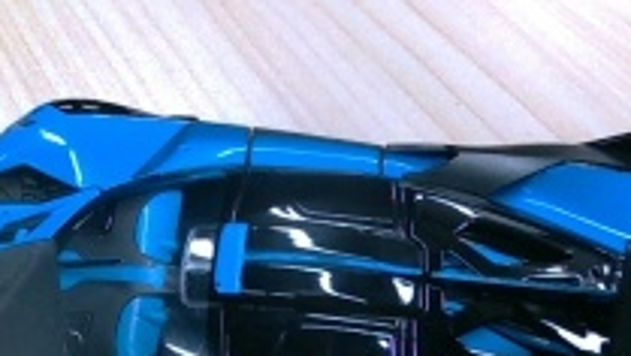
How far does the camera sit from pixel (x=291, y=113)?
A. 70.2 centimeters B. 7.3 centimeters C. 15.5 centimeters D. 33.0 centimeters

C

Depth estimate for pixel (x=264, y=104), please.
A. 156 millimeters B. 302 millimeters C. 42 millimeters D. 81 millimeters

A

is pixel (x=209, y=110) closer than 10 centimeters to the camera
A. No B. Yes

A

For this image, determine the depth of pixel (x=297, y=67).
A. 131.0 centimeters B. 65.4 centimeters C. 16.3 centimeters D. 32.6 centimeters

C

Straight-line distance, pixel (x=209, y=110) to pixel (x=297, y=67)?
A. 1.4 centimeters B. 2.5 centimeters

B

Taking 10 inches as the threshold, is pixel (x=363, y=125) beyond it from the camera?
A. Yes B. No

B

